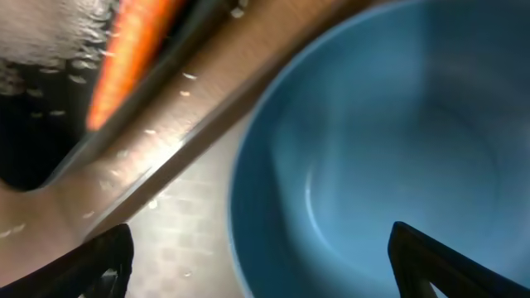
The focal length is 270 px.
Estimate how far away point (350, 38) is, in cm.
12.7
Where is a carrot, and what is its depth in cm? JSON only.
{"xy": [144, 19], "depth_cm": 15.3}
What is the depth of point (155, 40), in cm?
15.7
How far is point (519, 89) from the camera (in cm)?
14.5
